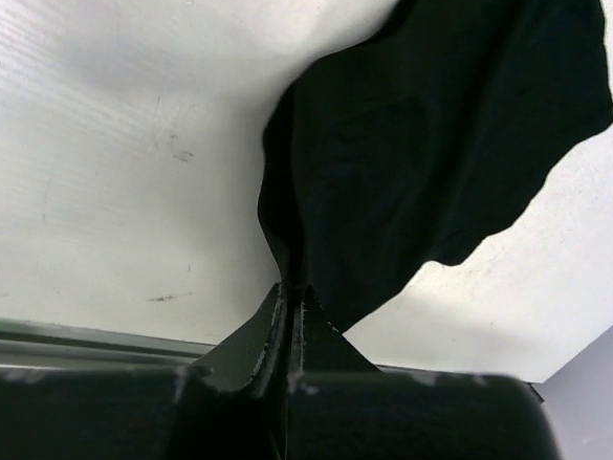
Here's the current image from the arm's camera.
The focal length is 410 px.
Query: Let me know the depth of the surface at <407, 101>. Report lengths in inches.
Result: 9.5 in
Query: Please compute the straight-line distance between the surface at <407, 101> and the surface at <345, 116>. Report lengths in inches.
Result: 1.6 in
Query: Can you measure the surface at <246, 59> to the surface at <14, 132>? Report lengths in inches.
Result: 4.3 in
